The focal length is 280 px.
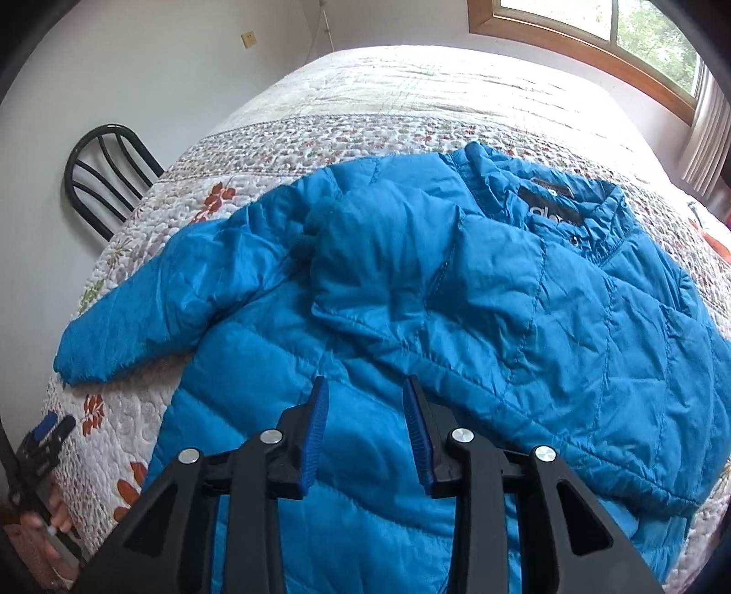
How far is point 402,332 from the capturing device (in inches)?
6.63

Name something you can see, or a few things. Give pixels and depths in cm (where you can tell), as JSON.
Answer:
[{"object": "wood-framed window", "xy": [594, 41]}, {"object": "blue puffer jacket", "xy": [457, 292], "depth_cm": 16.8}]

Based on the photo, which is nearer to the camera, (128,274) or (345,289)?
(345,289)

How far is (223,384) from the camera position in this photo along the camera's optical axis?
16.4 cm

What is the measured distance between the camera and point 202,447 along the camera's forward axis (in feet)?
0.476

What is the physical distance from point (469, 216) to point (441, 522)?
198 mm

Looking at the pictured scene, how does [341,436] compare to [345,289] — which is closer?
[341,436]

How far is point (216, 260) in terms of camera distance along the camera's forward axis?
19.8 centimetres

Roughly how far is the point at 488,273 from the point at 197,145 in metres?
0.617

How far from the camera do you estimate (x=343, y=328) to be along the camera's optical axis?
0.170m

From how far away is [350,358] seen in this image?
0.166m

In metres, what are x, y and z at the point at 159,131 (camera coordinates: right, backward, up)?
(-0.788, -0.683, 0.686)

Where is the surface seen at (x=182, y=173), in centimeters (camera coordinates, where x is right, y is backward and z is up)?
(-33.5, -38.8, 25.2)

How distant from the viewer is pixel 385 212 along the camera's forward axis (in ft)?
0.568

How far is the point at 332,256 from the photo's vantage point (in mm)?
172

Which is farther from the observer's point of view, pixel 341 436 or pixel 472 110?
pixel 472 110

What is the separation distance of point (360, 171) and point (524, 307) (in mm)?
179

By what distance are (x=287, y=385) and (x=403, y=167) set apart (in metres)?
0.205
